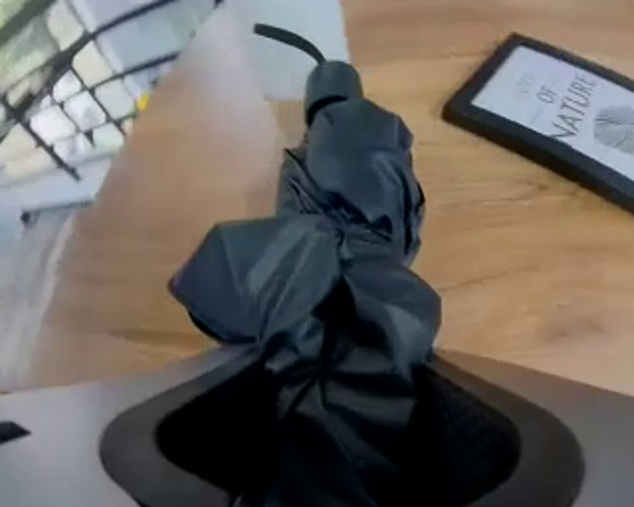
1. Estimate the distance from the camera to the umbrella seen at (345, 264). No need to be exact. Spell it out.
one hundred six millimetres
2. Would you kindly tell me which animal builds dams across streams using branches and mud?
The beaver
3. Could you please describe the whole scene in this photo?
A folded black umbrella with a wrist strap lies on a wooden surface, its lower part overlapping a grey and black piece at the bottom edge of the view. To the right is a dark-framed sign with printed words including "NATURE". At the upper left, a black grid can be seen with pale, stone-like shapes behind it.
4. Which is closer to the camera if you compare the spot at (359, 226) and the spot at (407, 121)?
the spot at (359, 226)
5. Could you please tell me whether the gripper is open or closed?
I can't tell, because the gripper's fingers aren't clearly visible.
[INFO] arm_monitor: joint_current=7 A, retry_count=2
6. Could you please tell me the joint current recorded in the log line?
7 A
